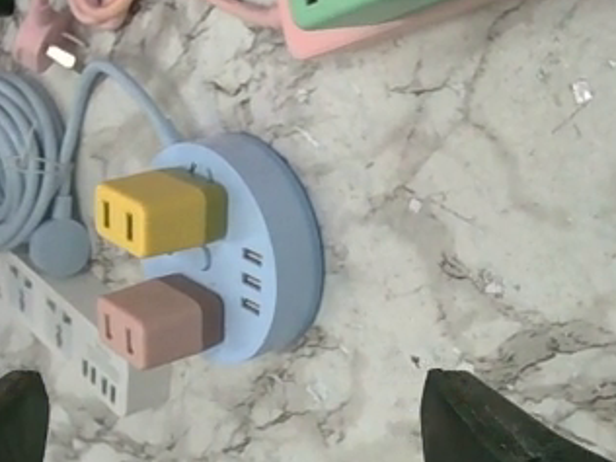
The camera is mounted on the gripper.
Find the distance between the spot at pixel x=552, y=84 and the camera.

It's 28.6 centimetres away.

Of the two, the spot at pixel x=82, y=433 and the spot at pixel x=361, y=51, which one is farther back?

Farther: the spot at pixel x=82, y=433

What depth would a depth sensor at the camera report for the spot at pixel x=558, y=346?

30.3 centimetres or so.

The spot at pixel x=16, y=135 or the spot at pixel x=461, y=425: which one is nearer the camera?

The spot at pixel x=461, y=425 is closest.

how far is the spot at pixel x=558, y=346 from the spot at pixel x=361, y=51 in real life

~13.7 centimetres

